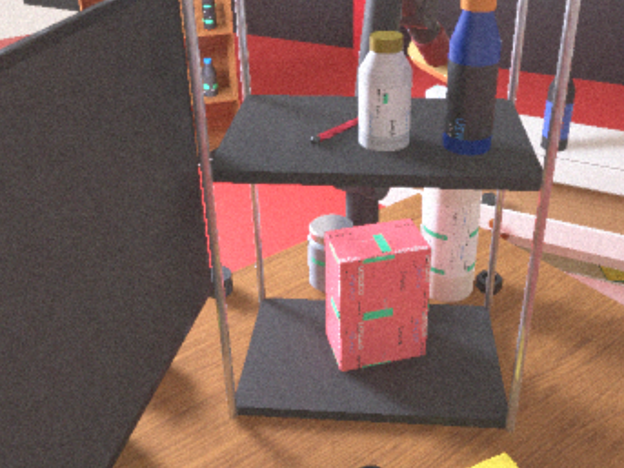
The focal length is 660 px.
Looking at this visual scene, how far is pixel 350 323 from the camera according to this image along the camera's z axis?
757mm

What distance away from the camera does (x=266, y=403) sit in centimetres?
75.9

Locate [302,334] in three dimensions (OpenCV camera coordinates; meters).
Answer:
(-0.010, 0.124, 0.851)

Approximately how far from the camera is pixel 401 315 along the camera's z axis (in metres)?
0.77

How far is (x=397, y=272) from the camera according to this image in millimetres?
735

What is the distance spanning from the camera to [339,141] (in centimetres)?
64.2

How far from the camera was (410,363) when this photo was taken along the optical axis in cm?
80.1

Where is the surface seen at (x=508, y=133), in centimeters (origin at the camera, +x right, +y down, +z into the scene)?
(19.6, -9.9, 64.7)

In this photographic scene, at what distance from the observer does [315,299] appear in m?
0.91

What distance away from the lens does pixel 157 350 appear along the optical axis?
2.001 ft

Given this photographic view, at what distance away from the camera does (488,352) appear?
2.663ft

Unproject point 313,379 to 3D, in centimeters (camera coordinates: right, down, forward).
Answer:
(0.3, 16.5, 78.5)
